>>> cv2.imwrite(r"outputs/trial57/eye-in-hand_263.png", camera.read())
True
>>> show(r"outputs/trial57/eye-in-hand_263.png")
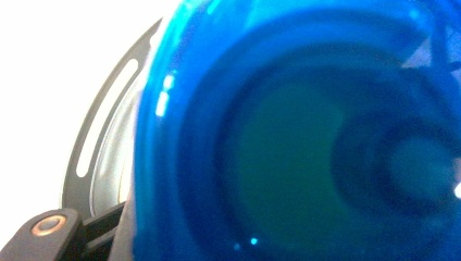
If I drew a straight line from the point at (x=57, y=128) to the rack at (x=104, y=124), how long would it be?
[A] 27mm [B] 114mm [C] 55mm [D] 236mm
C

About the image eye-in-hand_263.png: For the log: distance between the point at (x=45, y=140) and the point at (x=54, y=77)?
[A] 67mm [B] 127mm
A

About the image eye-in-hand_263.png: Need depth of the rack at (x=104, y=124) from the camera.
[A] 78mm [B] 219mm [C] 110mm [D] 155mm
B

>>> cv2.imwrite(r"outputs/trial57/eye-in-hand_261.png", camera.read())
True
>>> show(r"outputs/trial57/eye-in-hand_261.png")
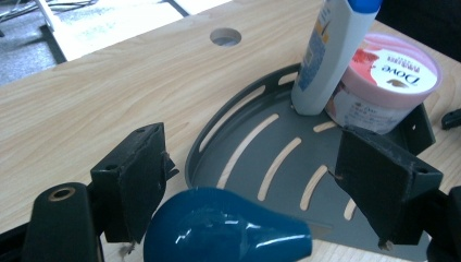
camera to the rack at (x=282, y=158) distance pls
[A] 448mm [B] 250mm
B

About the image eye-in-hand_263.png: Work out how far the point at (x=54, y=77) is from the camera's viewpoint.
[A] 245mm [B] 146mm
A

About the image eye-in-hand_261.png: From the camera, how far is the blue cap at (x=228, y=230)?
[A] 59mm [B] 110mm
A

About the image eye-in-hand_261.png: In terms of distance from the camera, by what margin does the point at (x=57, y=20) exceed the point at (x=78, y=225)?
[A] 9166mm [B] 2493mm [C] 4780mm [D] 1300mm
D

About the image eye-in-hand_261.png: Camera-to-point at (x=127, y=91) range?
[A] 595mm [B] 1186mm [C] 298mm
C

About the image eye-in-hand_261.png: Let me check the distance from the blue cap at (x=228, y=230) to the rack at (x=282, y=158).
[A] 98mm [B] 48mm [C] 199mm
C

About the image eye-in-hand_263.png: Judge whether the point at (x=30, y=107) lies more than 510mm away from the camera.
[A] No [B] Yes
A

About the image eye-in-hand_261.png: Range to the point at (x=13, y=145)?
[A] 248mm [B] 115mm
A

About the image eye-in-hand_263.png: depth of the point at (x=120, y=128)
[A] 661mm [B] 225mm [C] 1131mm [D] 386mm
B

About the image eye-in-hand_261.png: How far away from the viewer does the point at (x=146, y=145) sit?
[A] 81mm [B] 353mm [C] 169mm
A

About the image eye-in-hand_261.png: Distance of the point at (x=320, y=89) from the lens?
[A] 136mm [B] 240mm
B

